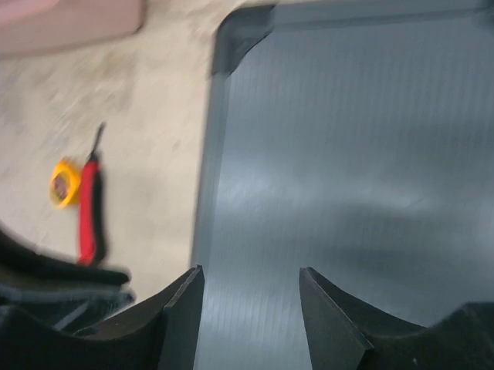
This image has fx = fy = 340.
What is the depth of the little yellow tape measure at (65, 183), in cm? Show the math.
Real span: about 6.9 cm
Edge pixels: (65, 159), (65, 206)
Span in the image = 206 - 159 = 47 px
Distance = focal length * real span / span in the image = 340 * 6.9 / 47 = 49.9 cm
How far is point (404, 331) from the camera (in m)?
0.07
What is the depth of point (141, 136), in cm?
42.1
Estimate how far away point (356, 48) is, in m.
0.19
